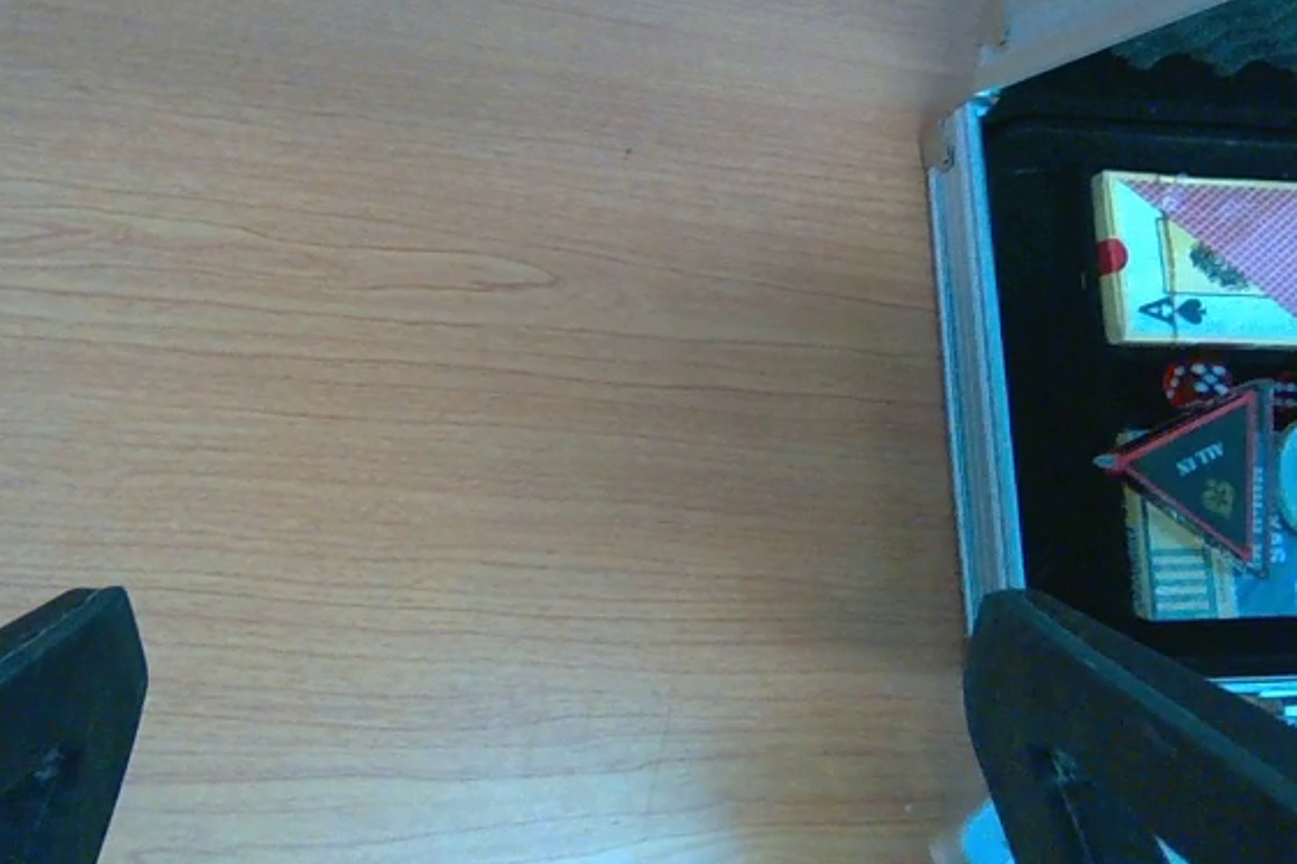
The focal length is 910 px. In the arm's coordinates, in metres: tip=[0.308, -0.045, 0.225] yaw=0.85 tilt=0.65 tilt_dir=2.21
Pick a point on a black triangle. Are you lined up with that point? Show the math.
Black triangle: pixel (1212, 476)
Going straight down, the gripper lands at: (453, 546)
Gap right in the image ≈ 0.261 m
Gap up in the image ≈ 0.022 m
Image right, in the arm's axes = (cos(yaw), sin(yaw)) = (cos(0.85), sin(0.85)) = (0.660, 0.751)
Image up, in the arm's axes = (-sin(yaw), cos(yaw)) = (-0.751, 0.660)
Move = gap right · image right + gap up · image up = 0.261 · (0.660, 0.751) + 0.022 · (-0.751, 0.660) = (0.156, 0.211) m
New position = tip + move = (0.308, -0.045) + (0.156, 0.211) = (0.464, 0.166) m
Distance to move = √(0.156² + 0.211²) = 0.262 m
Lined up (within 0.02 m)? 0.262 ≥ 0.02, so no
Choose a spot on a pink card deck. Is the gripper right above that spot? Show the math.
Pink card deck: pixel (1200, 251)
Going straight down, the gripper lands at: (453, 546)
Gap right in the image ≈ 0.273 m
Gap up in the image ≈ 0.105 m
Image right, in the arm's axes = (cos(yaw), sin(yaw)) = (cos(0.85), sin(0.85)) = (0.660, 0.751)
Image up, in the arm's axes = (-sin(yaw), cos(yaw)) = (-0.751, 0.660)
Move = gap right · image right + gap up · image up = 0.273 · (0.660, 0.751) + 0.105 · (-0.751, 0.660) = (0.101, 0.274) m
New position = tip + move = (0.308, -0.045) + (0.101, 0.274) = (0.409, 0.229) m
Distance to move = √(0.101² + 0.274²) = 0.292 m
Lined up (within 0.02 m)? 0.292 ≥ 0.02, so no
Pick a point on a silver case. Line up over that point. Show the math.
Silver case: pixel (953, 337)
Going straight down, the gripper lands at: (453, 546)
Gap right in the image ≈ 0.182 m
Gap up in the image ≈ 0.073 m
Image right, in the arm's axes = (cos(yaw), sin(yaw)) = (cos(0.85), sin(0.85)) = (0.660, 0.751)
Image up, in the arm's axes = (-sin(yaw), cos(yaw)) = (-0.751, 0.660)
Move = gap right · image right + gap up · image up = 0.182 · (0.660, 0.751) + 0.073 · (-0.751, 0.660) = (0.065, 0.185) m
New position = tip + move = (0.308, -0.045) + (0.065, 0.185) = (0.373, 0.140) m
Distance to move = √(0.065² + 0.185²) = 0.196 m
Lined up before moving (within 0.02 m)? 0.196 ≥ 0.02, so no
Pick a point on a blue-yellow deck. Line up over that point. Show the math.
Blue-yellow deck: pixel (1175, 566)
Going straight down, the gripper lands at: (453, 546)
Gap right in the image ≈ 0.248 m
Gap up in the image ≈ -0.008 m
Image right, in the arm's axes = (cos(yaw), sin(yaw)) = (cos(0.85), sin(0.85)) = (0.660, 0.751)
Image up, in the arm's axes = (-sin(yaw), cos(yaw)) = (-0.751, 0.660)
Move = gap right · image right + gap up · image up = 0.248 · (0.660, 0.751) + (-0.008) · (-0.751, 0.660) = (0.170, 0.181) m
New position = tip + move = (0.308, -0.045) + (0.170, 0.181) = (0.478, 0.136) m
Distance to move = √(0.170² + 0.181²) = 0.248 m
Lined up before moving (within 0.02 m)? 0.248 ≥ 0.02, so no
